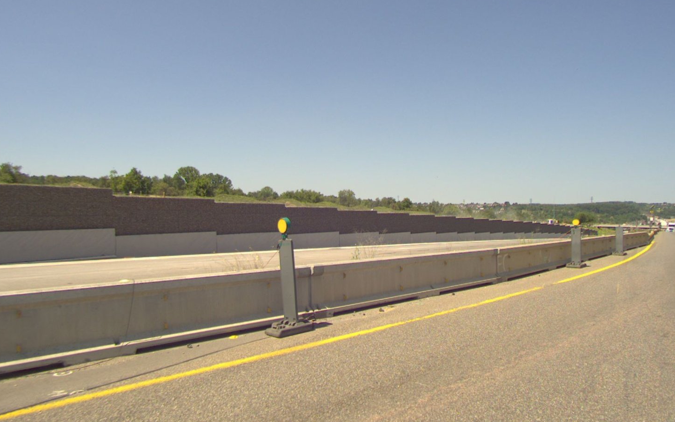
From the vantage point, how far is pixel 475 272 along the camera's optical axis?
10427 millimetres

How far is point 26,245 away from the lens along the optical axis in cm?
3012

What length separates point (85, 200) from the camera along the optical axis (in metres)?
33.6

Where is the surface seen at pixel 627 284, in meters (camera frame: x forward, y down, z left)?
(10.80, 1.61, -6.56)

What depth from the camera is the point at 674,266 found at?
15.0 m

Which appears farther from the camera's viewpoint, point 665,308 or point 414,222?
point 414,222

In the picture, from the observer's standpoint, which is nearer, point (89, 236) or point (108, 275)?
point (108, 275)

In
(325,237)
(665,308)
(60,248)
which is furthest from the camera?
(325,237)

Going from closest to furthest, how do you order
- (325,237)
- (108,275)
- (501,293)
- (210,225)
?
(501,293) < (108,275) < (210,225) < (325,237)

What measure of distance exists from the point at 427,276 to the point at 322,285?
2827mm

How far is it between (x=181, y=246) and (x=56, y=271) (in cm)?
1704

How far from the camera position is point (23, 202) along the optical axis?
30.2 metres

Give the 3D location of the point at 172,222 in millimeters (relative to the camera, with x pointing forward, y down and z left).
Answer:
(39599, 964, 14394)

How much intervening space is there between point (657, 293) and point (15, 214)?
34.5 meters

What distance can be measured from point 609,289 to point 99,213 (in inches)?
1347

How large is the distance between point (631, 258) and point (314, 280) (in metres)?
15.6

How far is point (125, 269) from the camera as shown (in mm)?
24634

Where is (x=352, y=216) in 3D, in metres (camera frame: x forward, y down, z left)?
(62.32, 0.75, -2.01)

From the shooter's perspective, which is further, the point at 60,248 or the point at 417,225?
the point at 417,225

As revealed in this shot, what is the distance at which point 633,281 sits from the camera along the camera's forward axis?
1137 centimetres

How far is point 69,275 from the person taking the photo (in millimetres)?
21273

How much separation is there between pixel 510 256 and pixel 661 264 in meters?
7.32

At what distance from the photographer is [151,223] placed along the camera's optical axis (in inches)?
1495
